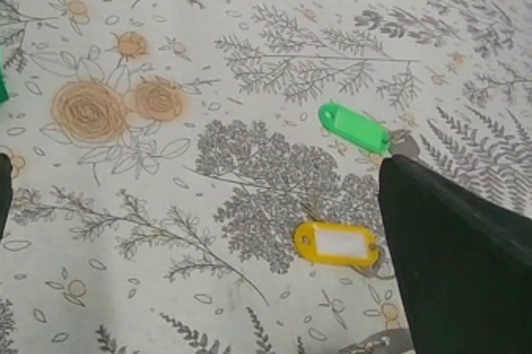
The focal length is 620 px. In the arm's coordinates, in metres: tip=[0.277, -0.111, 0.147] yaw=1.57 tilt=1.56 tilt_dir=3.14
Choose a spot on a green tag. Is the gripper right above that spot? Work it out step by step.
Green tag: at (345, 123)
Spot straight below the gripper: (65, 335)
Error right in the picture ≈ 0.151 m
Error up in the picture ≈ 0.145 m
Picture right, in the arm's axes = (cos(yaw), sin(yaw)) = (cos(1.57), sin(1.57)) = (0.001, 1.000)
Picture up, in the arm's axes = (-sin(yaw), cos(yaw)) = (-1.000, 0.001)
Move = error right × picture right + error up × picture up = 0.151 × (0.001, 1.000) + 0.145 × (-1.000, 0.001) = (-0.145, 0.151) m
Goal = tip + move = (0.277, -0.111) + (-0.145, 0.151) = (0.132, 0.040) m
Length of the move = √((-0.145)² + 0.151²) = 0.209 m
Lined up (within 0.02 m)? 0.209 ≥ 0.02, so no
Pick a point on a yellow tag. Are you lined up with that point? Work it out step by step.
Yellow tag: at (320, 241)
Spot straight below the gripper: (65, 335)
Error right in the picture ≈ 0.123 m
Error up in the picture ≈ 0.061 m
Picture right, in the arm's axes = (cos(yaw), sin(yaw)) = (cos(1.57), sin(1.57)) = (0.001, 1.000)
Picture up, in the arm's axes = (-sin(yaw), cos(yaw)) = (-1.000, 0.001)
Move = error right × picture right + error up × picture up = 0.123 × (0.001, 1.000) + 0.061 × (-1.000, 0.001) = (-0.061, 0.123) m
Goal = tip + move = (0.277, -0.111) + (-0.061, 0.123) = (0.216, 0.012) m
Length of the move = √((-0.061)² + 0.123²) = 0.137 m
Lined up (within 0.02 m)? 0.137 ≥ 0.02, so no
